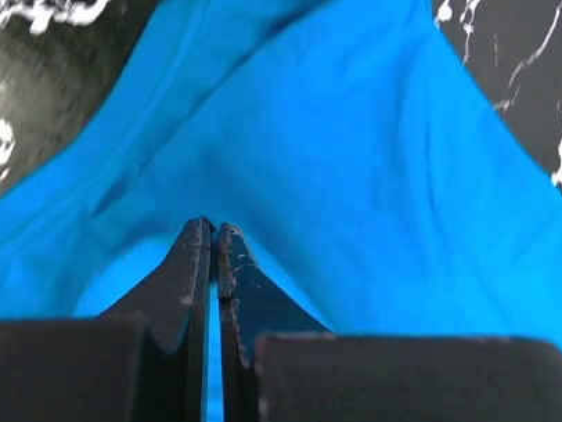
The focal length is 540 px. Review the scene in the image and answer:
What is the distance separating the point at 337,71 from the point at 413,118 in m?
0.044

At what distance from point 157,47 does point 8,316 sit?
0.130 metres

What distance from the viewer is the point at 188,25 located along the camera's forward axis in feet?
0.712

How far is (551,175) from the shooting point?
0.977 ft

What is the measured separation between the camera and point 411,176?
0.855ft

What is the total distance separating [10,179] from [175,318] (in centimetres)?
17.1

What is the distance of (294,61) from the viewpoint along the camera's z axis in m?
0.229

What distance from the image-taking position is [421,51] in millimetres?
240

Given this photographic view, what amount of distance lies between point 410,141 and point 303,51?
0.067 m

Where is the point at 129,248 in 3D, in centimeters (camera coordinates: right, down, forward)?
(-6.6, 1.6, 23.1)

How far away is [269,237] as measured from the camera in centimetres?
24.9

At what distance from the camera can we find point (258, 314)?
86 mm

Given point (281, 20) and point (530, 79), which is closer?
point (281, 20)

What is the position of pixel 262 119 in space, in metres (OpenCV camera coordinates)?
(-0.008, -0.040, 0.236)

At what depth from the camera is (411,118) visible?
9.92 inches

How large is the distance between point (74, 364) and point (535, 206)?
0.939 feet

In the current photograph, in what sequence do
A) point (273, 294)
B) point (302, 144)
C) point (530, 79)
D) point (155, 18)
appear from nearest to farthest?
point (273, 294) → point (155, 18) → point (302, 144) → point (530, 79)

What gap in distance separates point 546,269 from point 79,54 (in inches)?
10.09

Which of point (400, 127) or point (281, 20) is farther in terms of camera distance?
point (400, 127)

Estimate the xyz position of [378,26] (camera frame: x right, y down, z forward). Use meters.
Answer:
(0.041, -0.077, 0.226)

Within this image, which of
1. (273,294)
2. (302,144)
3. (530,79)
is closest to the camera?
(273,294)

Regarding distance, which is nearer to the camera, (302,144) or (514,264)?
(302,144)

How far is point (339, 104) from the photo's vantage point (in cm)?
24.2
